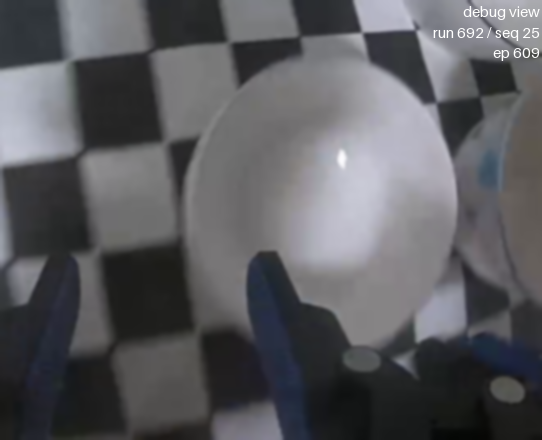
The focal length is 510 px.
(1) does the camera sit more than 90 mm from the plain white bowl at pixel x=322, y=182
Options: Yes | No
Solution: Yes
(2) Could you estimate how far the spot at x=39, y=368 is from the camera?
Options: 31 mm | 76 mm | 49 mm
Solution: 76 mm
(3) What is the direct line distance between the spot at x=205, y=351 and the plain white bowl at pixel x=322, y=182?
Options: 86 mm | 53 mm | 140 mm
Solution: 86 mm
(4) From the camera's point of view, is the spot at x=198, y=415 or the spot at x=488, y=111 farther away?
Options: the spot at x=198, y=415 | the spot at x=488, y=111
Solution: the spot at x=488, y=111
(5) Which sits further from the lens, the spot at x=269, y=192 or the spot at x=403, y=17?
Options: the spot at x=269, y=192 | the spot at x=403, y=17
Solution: the spot at x=403, y=17
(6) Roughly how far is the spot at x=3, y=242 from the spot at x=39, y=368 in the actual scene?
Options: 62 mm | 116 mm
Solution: 116 mm
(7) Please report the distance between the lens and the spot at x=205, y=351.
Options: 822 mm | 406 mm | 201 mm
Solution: 201 mm
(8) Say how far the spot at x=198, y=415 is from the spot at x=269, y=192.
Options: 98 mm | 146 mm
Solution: 98 mm
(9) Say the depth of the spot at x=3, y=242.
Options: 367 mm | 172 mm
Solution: 172 mm
